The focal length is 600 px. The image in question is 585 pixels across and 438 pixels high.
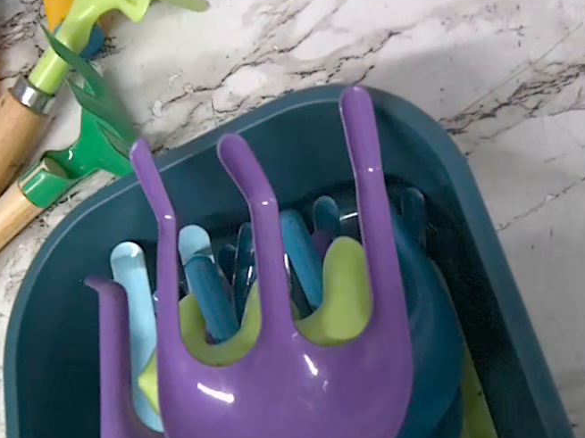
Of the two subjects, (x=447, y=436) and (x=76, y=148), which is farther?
(x=76, y=148)

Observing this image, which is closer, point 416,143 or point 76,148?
point 416,143

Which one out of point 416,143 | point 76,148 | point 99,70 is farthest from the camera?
point 99,70

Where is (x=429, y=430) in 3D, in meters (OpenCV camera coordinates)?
(0.042, 0.060, 0.176)

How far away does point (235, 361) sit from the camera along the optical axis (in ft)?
0.54

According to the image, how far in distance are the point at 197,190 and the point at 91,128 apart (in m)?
0.11

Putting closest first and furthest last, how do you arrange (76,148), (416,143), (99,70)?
1. (416,143)
2. (76,148)
3. (99,70)

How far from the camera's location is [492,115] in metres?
0.23

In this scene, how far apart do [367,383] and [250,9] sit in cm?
20.4

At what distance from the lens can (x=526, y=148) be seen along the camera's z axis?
0.735 feet

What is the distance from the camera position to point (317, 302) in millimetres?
187

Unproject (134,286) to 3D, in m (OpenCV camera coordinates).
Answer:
(-0.054, 0.023, 0.212)

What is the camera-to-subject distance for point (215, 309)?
0.19 metres

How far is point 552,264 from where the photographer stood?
0.680 feet

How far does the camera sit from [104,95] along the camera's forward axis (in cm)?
31.1

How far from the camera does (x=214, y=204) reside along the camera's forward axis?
21.4 centimetres

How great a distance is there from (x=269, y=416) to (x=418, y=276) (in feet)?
0.21

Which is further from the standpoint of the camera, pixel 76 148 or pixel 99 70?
pixel 99 70

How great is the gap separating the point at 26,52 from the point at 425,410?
1.019 ft

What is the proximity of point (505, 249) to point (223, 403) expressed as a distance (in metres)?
0.12

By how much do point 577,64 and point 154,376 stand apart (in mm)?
184

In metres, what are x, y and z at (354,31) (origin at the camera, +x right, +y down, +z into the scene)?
(0.029, -0.077, 0.273)

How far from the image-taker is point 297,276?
0.20 meters
